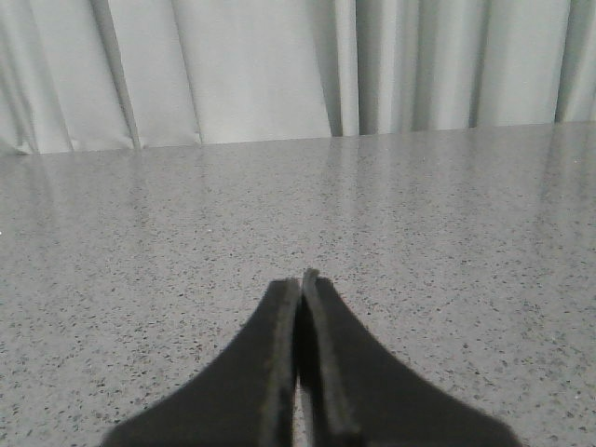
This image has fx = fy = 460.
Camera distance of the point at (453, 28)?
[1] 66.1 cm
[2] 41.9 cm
[1] 66.1 cm

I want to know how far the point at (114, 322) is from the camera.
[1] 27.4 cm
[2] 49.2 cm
[1] 27.4 cm

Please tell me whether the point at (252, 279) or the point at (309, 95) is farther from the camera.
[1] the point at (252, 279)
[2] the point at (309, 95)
[2] the point at (309, 95)

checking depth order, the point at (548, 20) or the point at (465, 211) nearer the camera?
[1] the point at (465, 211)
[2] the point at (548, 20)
[1] the point at (465, 211)

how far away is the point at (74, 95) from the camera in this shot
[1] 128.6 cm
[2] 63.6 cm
[2] 63.6 cm

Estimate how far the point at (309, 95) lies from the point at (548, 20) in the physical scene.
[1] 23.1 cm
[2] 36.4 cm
[2] 36.4 cm

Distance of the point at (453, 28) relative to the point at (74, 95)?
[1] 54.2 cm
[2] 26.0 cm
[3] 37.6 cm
[1] 54.2 cm

